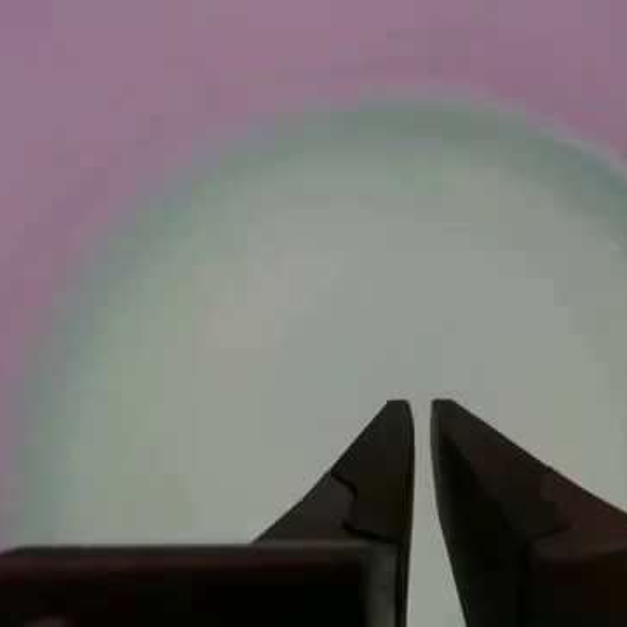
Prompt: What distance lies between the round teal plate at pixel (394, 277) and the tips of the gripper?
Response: 4.8 in

